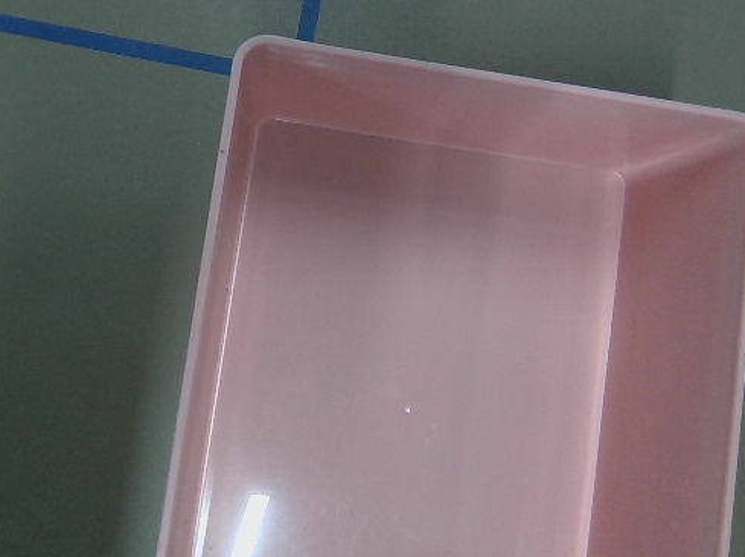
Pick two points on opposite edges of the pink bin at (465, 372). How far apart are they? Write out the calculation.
Actual span ≈ 24.4 cm
Opposite edges: (193, 319), (740, 402)
Apparent span = √((740 - 193)² + (402 - 319)²) = 553 px
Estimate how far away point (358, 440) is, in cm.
39.5
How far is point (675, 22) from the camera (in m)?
0.43
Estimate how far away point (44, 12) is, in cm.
40.6
